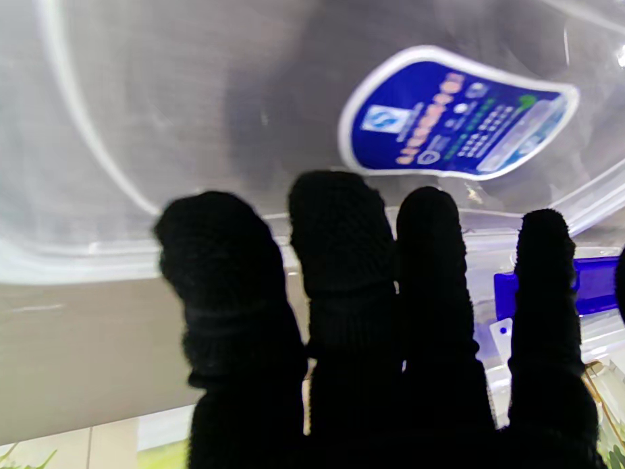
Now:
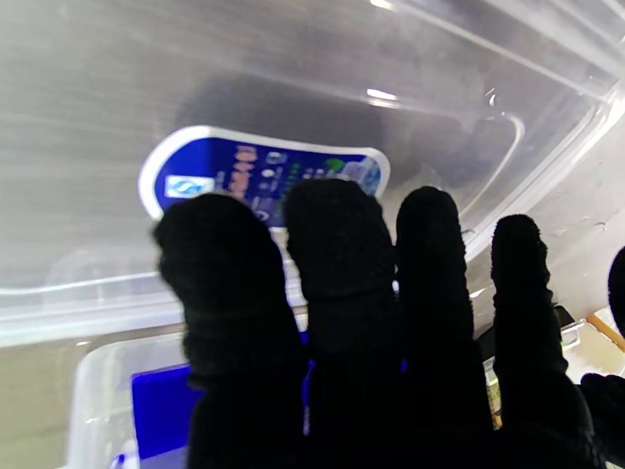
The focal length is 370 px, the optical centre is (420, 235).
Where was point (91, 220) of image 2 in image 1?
[556, 153]
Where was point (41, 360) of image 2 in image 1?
hidden
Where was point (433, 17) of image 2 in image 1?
out of view
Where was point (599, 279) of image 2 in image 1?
out of view
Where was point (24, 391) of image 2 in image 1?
hidden
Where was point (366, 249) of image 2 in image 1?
on the gripper
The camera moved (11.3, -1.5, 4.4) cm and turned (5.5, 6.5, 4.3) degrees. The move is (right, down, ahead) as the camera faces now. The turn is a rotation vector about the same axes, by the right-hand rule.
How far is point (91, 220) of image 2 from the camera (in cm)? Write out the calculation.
Match in image 1: (556, 153)
Lens distortion: small
Without the rotation = (556, 153) rotated by (-5.5, -6.5, -4.3) degrees = (503, 184)
Shift in x = 503 - 91 = 412 px
Pixels from centre = 503 - 420 = 83 px
Depth = (focal length * move right - pixels from centre * move ahead) / shift = (370 * 11.3 - 83 * 4.4) / 412 = (4181 - 365.2) / 412 = 3815.8 / 412 = 9.3 cm
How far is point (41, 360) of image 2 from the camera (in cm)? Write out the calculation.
Match in image 1: hidden, so can't triangulate
Depth ~ 13.5 cm
